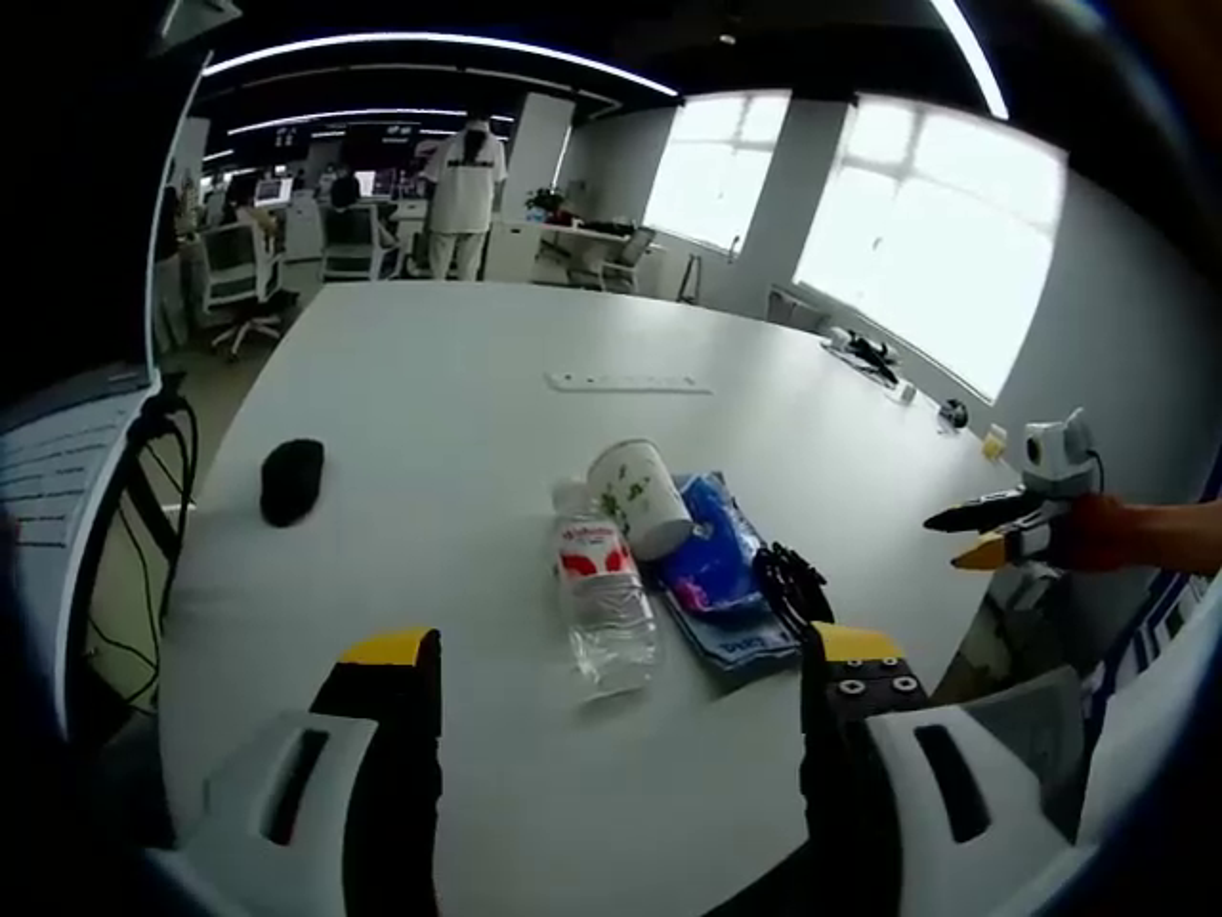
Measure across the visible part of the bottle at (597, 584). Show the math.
True size ≈ 5.5 cm
Endpoints: (559, 596), (638, 573)
Apparent size = √((638 − 559)² + (596 − 573)²) = 82 px
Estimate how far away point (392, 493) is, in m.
0.320
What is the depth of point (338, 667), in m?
0.070
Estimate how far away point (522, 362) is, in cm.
60.2
